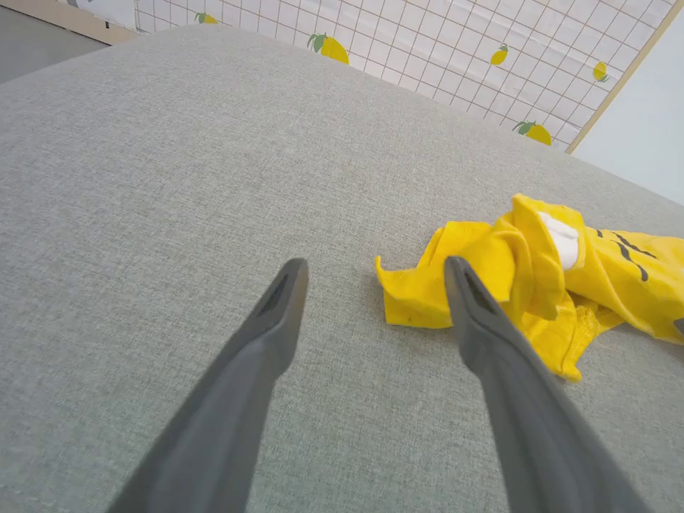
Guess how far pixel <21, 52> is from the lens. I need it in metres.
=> About 0.888 m
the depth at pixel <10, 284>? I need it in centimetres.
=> About 15.4 cm
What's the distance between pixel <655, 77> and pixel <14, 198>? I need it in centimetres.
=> About 131.3 cm
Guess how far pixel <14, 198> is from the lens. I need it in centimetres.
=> About 17.9 cm
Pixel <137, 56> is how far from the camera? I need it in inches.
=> About 12.3 in
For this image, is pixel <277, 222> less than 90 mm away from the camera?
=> Nope
